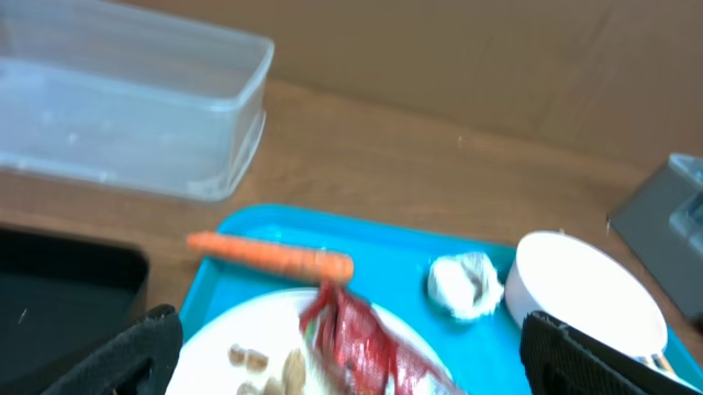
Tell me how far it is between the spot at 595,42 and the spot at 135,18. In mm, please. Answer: I get 620 millimeters.
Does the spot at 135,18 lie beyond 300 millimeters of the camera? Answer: yes
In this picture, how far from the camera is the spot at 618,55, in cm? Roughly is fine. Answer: I'd say 54 centimeters.
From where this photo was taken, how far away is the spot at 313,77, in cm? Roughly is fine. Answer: Somewhere near 59 centimeters.
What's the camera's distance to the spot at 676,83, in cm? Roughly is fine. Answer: Roughly 56 centimeters.
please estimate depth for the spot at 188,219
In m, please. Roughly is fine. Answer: It's about 0.31 meters away.
